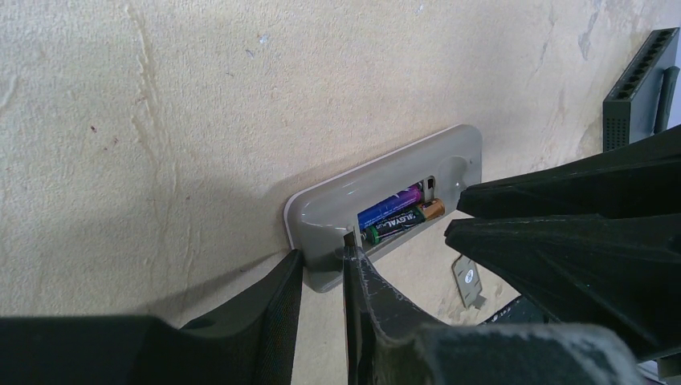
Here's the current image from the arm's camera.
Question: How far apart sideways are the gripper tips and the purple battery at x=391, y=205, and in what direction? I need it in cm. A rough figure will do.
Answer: Close to 3 cm to the right.

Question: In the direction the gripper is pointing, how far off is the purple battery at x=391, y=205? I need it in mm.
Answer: 26 mm or so.

